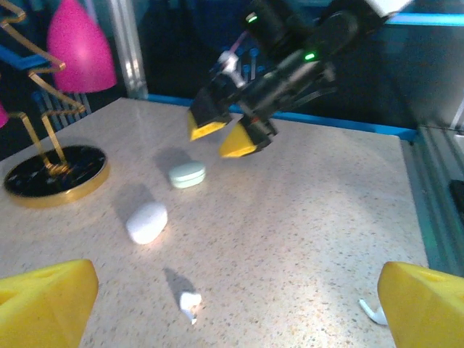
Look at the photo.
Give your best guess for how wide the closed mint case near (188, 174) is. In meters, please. 0.037
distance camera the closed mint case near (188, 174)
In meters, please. 0.437
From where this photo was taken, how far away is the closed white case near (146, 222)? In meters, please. 0.351
